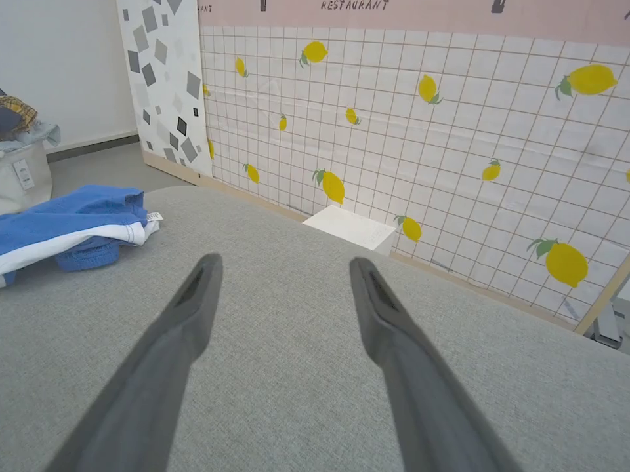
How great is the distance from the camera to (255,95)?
1019 millimetres

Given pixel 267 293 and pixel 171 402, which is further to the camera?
pixel 267 293

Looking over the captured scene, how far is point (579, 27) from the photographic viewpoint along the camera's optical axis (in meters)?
0.589

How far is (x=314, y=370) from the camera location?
0.852ft

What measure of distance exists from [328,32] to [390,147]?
1.079 feet

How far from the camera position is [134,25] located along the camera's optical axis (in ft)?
3.915

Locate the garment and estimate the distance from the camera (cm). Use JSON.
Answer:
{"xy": [52, 233], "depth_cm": 30.8}

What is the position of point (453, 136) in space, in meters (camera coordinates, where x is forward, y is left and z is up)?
(0.766, -0.307, 0.223)

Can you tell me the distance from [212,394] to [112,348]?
0.334 feet

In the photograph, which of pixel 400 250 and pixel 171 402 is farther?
pixel 400 250

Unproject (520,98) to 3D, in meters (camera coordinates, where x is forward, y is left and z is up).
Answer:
(0.674, -0.399, 0.269)

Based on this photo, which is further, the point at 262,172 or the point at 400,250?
the point at 262,172

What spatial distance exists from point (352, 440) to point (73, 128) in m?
2.059

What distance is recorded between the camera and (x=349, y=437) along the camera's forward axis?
0.722ft

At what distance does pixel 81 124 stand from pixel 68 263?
5.824 feet

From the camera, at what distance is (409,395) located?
0.070 meters

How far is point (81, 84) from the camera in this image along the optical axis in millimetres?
1555

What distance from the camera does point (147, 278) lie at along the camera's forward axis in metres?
0.335
